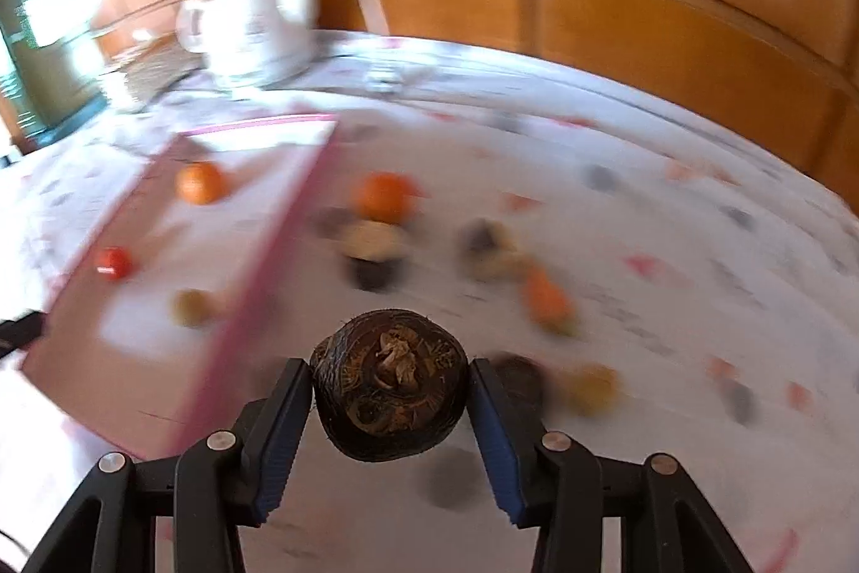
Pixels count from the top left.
Prompt: 3 cm of clearance, enough for the dark brown round fruit? Reply YES or NO.
Response: NO.

Prompt: Tell me which of the tray and the dark brown round fruit sits nearer to the lens. Reply in plain English.
Response: Looks like the dark brown round fruit.

